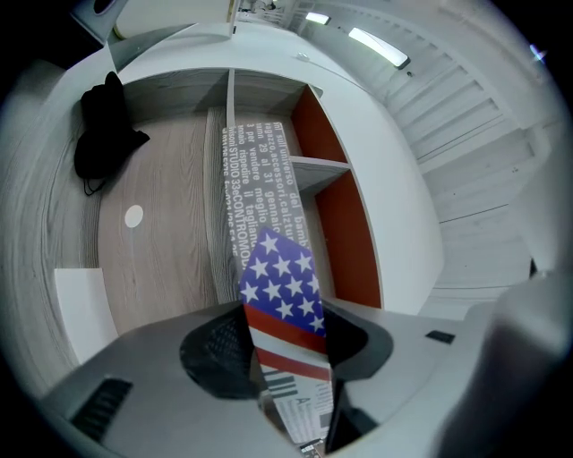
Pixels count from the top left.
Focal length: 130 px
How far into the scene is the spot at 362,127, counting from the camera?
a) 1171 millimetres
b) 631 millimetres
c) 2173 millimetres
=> b)
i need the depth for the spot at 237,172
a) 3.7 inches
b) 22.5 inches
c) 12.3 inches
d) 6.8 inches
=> a)
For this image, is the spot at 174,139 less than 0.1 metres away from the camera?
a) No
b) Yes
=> a)
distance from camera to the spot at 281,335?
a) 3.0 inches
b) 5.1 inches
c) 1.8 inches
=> a)
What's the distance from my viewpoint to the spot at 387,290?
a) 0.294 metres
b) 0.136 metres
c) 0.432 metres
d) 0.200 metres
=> c)
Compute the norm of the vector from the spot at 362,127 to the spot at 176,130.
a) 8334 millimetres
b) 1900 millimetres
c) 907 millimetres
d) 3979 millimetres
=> c)
